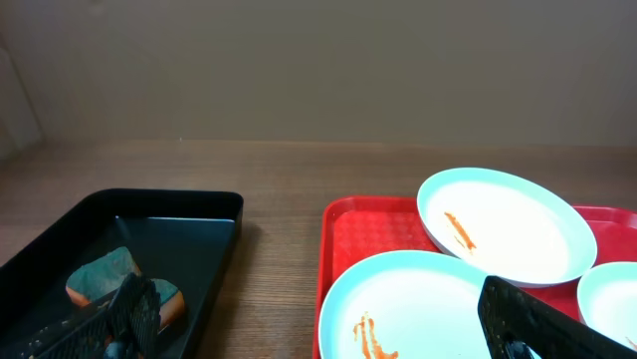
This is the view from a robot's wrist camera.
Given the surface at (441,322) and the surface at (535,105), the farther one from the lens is the surface at (535,105).
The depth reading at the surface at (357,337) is 10.1 in.
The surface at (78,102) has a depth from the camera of 23.7 in.
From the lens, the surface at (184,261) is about 13.1 in away.
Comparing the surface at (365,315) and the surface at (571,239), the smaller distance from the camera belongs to the surface at (365,315).
